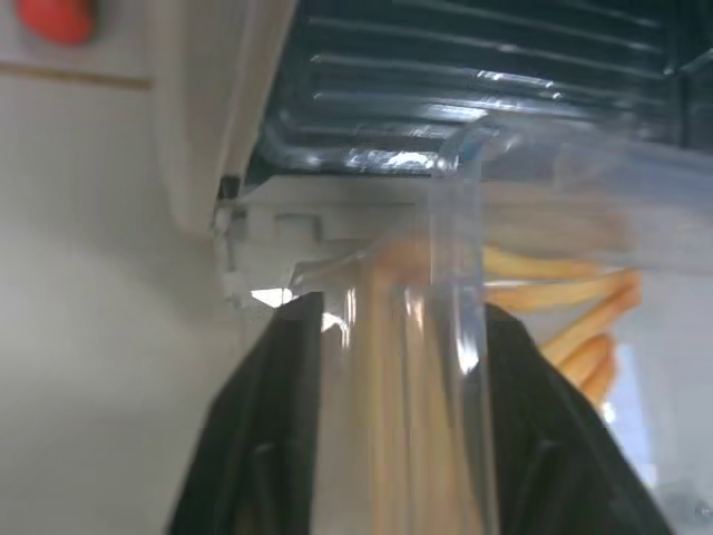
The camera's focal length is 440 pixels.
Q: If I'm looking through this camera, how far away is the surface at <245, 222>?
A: roughly 156 mm
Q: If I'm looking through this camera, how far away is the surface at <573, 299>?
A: roughly 190 mm
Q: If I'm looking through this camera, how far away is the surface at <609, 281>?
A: roughly 200 mm
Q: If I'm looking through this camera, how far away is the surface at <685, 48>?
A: roughly 195 mm
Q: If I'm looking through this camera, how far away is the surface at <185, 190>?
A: roughly 155 mm
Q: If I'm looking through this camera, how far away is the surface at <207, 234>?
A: roughly 154 mm
